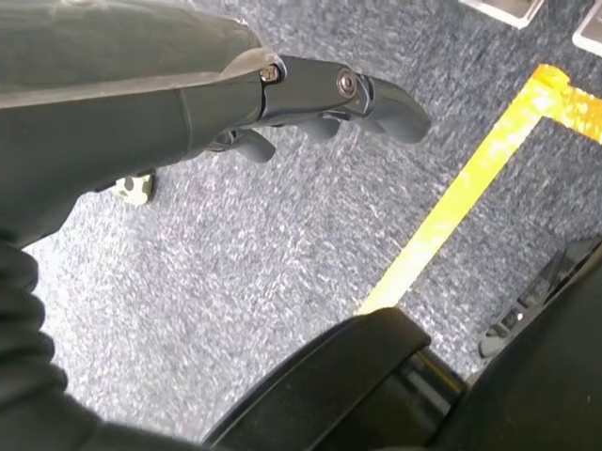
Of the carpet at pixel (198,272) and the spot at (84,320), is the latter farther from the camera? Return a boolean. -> true
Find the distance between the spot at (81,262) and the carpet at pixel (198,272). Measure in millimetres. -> 449
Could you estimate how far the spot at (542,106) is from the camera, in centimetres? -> 50.3
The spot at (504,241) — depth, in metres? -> 0.534
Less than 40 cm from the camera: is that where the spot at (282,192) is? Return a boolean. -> false
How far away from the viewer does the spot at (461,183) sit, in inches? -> 22.1
